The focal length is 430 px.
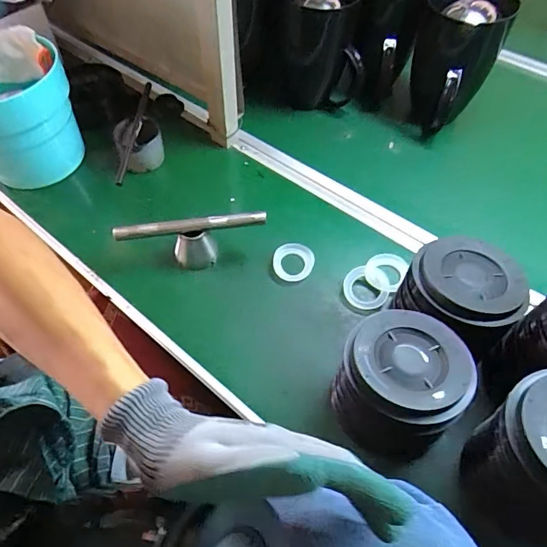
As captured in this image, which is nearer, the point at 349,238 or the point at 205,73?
the point at 349,238

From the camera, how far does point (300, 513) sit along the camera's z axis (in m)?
0.323

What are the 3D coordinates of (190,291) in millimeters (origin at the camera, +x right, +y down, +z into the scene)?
(-114, 26, 576)

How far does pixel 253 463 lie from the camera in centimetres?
21.8

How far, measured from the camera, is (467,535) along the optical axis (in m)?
0.322

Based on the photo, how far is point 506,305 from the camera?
1.483 ft

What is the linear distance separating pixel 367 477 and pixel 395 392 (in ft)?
0.499

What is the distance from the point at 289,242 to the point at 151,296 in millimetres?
215

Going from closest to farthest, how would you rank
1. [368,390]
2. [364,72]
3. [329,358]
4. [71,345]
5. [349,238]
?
[71,345] → [368,390] → [329,358] → [349,238] → [364,72]

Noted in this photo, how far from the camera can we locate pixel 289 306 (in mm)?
565

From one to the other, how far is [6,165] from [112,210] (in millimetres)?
171

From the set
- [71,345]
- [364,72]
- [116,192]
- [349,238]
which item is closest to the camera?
[71,345]

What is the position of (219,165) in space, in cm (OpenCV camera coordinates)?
(-9.5, -18.7, 74.6)

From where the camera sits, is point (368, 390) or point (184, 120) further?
point (184, 120)

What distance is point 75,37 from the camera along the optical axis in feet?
3.050

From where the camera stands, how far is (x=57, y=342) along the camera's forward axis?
11.23 inches

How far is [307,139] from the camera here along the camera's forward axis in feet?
2.796

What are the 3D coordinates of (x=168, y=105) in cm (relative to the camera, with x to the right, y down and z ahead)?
(-19.9, -31.4, 80.8)

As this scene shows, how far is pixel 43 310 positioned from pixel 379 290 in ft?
1.380

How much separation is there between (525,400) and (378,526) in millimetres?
178

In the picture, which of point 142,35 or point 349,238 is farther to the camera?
point 142,35

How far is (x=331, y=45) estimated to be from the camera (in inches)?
30.10

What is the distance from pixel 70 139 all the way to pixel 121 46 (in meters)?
0.261
